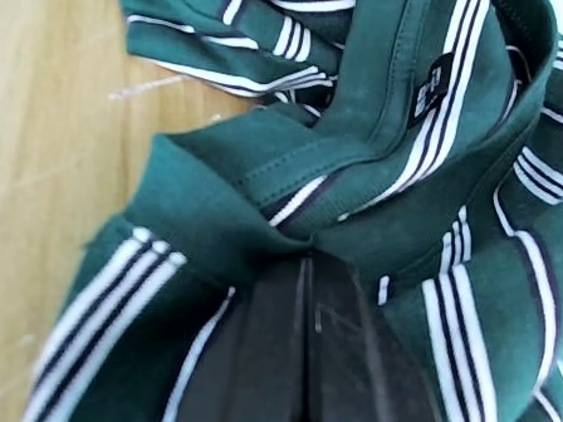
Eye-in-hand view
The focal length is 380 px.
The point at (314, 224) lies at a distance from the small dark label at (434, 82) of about 2.4 inches.
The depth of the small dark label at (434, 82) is 4.7 inches.
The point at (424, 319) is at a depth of 3.3 inches.
